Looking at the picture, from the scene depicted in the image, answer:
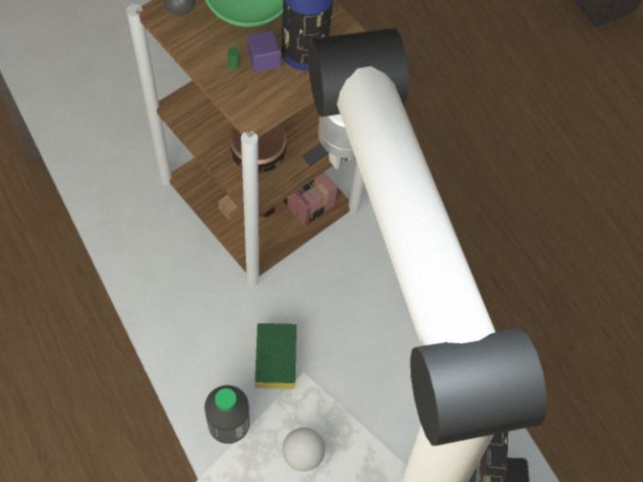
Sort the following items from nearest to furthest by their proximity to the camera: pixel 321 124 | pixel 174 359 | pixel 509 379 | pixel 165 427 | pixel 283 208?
1. pixel 509 379
2. pixel 321 124
3. pixel 174 359
4. pixel 283 208
5. pixel 165 427

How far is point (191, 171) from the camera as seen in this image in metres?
1.662

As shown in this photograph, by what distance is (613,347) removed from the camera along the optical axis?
8.057ft

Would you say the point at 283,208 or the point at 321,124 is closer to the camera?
the point at 321,124

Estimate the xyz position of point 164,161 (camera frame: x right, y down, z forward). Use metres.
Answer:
(-0.267, -0.136, 1.589)

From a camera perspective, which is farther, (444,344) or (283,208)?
(283,208)

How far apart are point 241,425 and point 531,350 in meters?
0.726

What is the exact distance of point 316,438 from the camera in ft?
4.671

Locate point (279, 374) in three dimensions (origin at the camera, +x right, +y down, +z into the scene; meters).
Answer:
(-0.066, 0.212, 1.485)

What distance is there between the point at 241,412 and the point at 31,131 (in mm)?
682

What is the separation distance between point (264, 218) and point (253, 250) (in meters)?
0.184

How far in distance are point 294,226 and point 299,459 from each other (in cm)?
41.8

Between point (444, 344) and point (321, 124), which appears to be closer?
point (444, 344)

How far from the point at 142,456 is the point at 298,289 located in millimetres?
896

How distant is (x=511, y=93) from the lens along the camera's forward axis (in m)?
2.785

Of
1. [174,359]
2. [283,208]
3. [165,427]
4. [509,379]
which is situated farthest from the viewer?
[165,427]

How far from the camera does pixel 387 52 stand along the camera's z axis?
3.190 ft

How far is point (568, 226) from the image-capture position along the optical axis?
8.541 feet

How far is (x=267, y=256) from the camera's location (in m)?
1.600

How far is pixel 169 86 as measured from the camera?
1752 mm

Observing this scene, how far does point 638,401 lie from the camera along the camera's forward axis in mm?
2396

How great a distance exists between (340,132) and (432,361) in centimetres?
40.8

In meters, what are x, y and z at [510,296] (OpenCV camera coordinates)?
(0.509, 0.151, 2.501)
